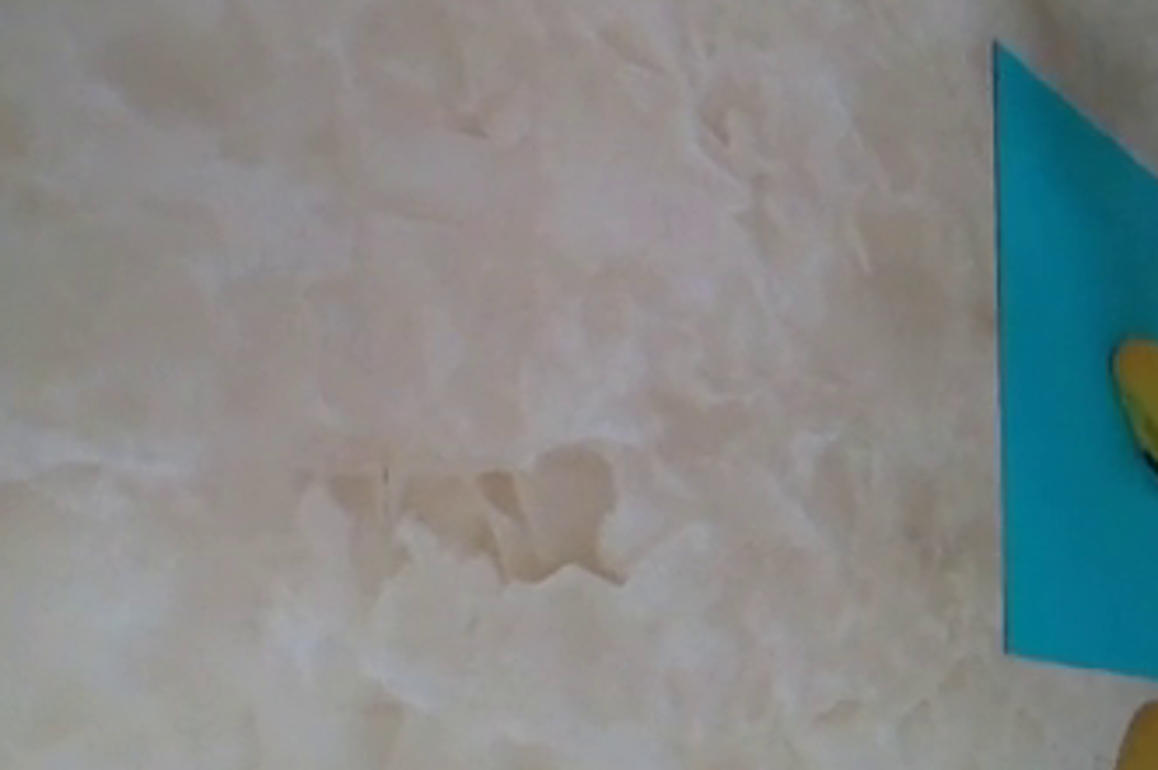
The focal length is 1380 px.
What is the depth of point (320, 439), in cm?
23.1
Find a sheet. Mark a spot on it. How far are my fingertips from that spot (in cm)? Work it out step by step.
Where the fingertips would meet: pixel (422, 762), depth ~ 9.4 cm
Sheet: pixel (1100, 390), depth ~ 47.3 cm
Forward = object depth - fingertip depth = 47.3 - 9.4 = 37.9 cm
Right of the fingertips ~ 23.8 cm
Down from the fingertips ~ 1.1 cm
Distance = sqrt(forward**2 + right**2 + down**2) = sqrt(37.9**2 + 23.8**2 + 1.1**2) = 44.8 cm
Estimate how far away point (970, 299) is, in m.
0.41
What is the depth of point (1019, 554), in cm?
41.1
